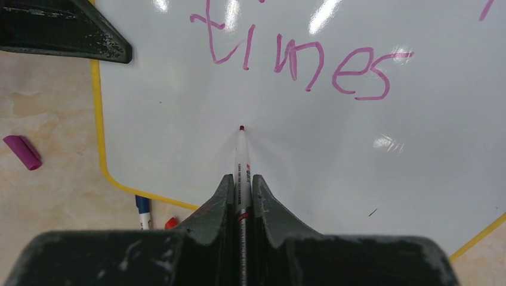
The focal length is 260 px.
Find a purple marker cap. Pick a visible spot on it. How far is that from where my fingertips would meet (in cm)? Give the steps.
Where the fingertips would meet: at (246, 180), depth ≈ 14.9 cm
Purple marker cap: at (18, 143), depth ≈ 26.1 cm
Ahead = object depth − fingertip depth = 26.1 − 14.9 = 11.2 cm
Right of the fingertips ≈ -23.7 cm
Down from the fingertips ≈ -2.2 cm
Straight-line distance = √(ahead² + right² + down²) = √(11.2² + (-23.7)² + (-2.2)²) = 26.3 cm
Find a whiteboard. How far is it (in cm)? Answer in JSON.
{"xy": [380, 143], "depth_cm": 19.1}
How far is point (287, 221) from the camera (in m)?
0.080
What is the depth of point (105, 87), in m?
0.187
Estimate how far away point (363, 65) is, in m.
0.162
